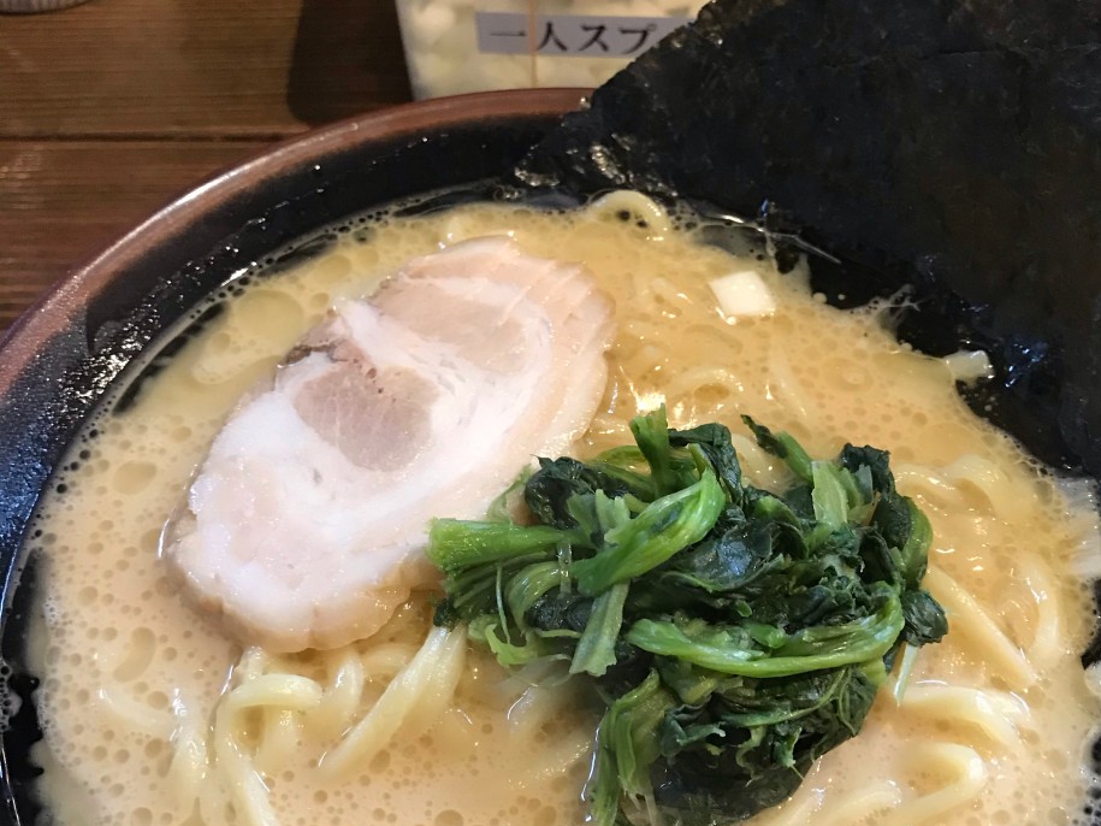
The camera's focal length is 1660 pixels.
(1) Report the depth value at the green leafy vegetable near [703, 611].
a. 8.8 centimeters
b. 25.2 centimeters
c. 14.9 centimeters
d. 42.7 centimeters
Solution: b
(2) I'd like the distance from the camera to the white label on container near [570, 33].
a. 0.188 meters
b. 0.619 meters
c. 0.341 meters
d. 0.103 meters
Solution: c
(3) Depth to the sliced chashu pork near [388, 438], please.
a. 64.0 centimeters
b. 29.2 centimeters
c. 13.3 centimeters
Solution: b
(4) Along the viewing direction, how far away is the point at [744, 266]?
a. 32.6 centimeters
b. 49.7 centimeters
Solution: a
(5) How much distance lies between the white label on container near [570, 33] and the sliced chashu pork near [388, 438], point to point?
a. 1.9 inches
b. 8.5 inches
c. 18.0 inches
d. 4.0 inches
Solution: d
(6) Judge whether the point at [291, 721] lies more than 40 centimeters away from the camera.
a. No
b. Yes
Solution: a
